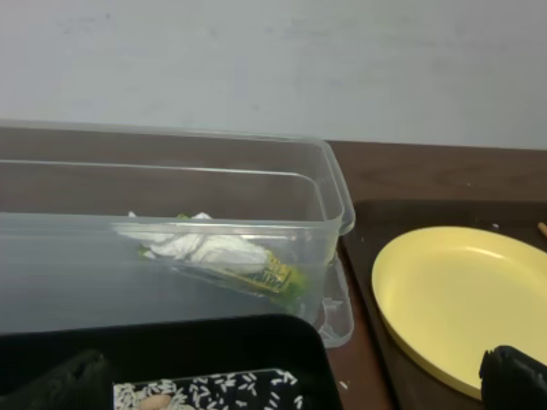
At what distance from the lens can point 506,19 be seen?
543mm

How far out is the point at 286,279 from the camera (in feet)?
0.908

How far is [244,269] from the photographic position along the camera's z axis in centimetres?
26.8

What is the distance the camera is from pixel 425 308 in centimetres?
33.4

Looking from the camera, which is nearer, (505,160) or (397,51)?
(397,51)

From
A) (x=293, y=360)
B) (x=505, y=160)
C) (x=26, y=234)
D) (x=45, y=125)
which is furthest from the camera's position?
(x=505, y=160)

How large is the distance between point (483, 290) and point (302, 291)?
169 mm

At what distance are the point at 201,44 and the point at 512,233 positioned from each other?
0.407m

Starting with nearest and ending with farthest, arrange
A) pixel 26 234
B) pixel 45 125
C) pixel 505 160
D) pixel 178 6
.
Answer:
pixel 26 234, pixel 45 125, pixel 178 6, pixel 505 160

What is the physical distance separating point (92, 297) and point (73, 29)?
375 millimetres

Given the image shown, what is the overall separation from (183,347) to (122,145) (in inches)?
6.81

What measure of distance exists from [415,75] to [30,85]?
0.479 m

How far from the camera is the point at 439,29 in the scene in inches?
21.46

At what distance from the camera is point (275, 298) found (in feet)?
0.938

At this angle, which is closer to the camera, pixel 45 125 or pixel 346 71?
pixel 45 125

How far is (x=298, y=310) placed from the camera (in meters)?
0.299

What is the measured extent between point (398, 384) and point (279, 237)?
12.1 cm

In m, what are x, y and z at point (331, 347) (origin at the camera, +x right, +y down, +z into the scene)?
(0.040, 0.098, 0.300)

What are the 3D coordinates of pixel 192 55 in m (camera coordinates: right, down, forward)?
(-0.097, -0.180, 0.545)

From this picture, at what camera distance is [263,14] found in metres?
0.526

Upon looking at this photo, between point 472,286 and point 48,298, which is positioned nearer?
point 48,298

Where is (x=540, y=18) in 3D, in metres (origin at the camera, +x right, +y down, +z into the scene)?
(0.337, -0.235, 0.544)

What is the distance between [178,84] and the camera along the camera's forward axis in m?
0.563
